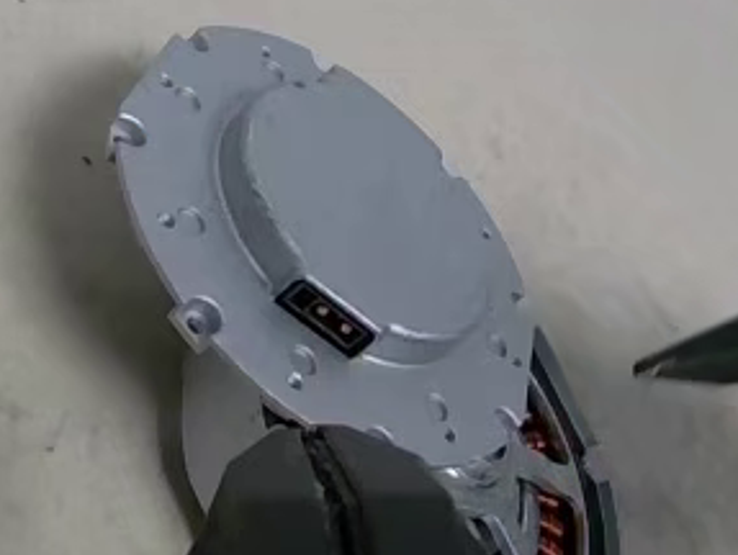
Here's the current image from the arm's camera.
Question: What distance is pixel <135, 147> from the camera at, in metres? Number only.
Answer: 0.163

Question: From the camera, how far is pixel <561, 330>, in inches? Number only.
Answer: 11.8

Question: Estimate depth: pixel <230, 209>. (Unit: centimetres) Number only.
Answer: 16.8

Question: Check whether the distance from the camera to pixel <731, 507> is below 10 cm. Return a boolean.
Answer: False

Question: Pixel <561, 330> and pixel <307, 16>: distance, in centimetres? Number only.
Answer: 11.2

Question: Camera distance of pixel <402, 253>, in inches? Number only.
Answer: 7.1

